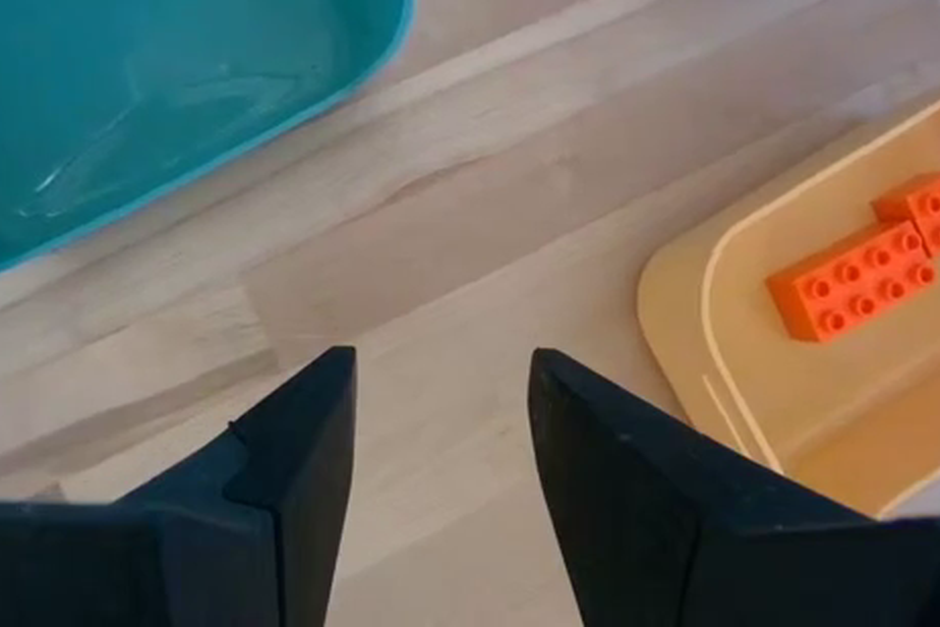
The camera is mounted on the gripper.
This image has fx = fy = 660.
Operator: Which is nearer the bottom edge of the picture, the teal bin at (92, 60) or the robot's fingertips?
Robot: The robot's fingertips are nearer the bottom of the picture than the teal bin at (92, 60).
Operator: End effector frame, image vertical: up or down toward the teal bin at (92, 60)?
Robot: Move up in the image.
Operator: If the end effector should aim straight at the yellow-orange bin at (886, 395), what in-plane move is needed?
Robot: 9.2 inches right and 4.4 inches down to line up with the yellow-orange bin at (886, 395).
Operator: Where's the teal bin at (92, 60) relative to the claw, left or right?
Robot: Left, that's it.
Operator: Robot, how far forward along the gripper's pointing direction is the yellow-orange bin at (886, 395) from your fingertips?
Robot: The yellow-orange bin at (886, 395) is 7.1 inches ahead.
